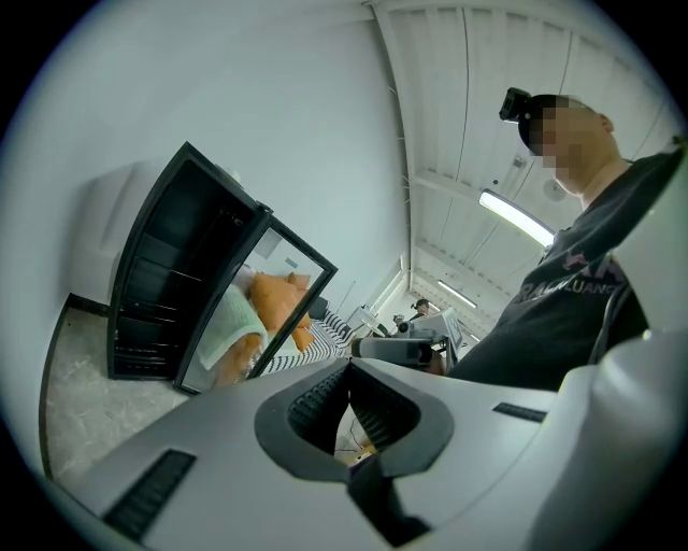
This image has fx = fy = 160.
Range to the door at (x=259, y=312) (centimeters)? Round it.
79 centimeters
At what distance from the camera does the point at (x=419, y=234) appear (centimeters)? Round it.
347 centimeters
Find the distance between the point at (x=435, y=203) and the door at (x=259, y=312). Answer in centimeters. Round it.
288 centimeters
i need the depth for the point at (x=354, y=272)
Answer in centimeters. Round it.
255 centimeters
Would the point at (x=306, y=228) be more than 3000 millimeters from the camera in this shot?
no
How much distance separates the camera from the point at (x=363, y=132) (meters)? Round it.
1.25 meters
